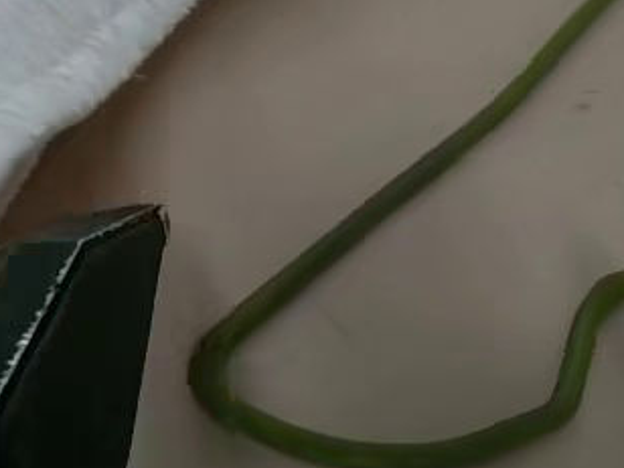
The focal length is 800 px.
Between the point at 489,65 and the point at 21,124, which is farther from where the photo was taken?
the point at 489,65

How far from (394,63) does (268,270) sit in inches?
1.72

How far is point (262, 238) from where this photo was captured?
12.2cm

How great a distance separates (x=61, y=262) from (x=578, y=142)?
0.317 feet

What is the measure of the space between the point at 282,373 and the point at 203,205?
28 millimetres

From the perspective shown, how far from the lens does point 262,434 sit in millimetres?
112

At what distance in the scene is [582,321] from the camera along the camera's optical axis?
12.6 cm

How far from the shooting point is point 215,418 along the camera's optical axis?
0.11 metres

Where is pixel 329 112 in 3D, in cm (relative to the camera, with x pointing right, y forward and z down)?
(0.3, 13.1, -2.0)

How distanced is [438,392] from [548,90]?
5.9 cm

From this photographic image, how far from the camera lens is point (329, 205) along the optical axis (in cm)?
12.6

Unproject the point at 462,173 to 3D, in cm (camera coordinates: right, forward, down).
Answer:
(2.5, 13.2, -1.0)

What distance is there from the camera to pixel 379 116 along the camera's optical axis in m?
0.13

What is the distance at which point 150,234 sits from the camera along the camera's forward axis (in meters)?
0.09

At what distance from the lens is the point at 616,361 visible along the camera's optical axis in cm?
12.5

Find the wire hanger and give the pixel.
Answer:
(515,92)
